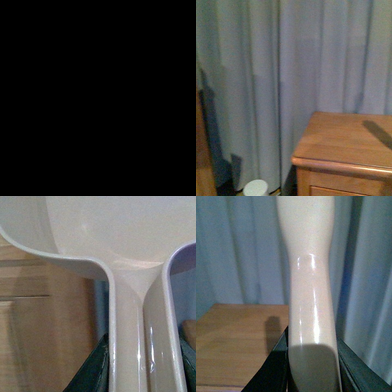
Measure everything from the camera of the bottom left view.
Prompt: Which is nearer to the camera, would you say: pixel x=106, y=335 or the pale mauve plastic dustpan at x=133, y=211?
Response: Pixel x=106, y=335 is the nearer one.

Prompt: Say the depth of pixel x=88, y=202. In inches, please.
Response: 8.0 in from the camera.

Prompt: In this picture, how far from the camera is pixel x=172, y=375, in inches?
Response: Around 2.8 in.

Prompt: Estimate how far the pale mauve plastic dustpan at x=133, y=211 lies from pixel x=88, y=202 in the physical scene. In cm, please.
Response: Roughly 4.5 cm in a straight line.

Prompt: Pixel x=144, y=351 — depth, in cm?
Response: Looks like 9.0 cm.

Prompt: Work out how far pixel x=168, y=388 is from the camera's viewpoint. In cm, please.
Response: Close to 7.3 cm.

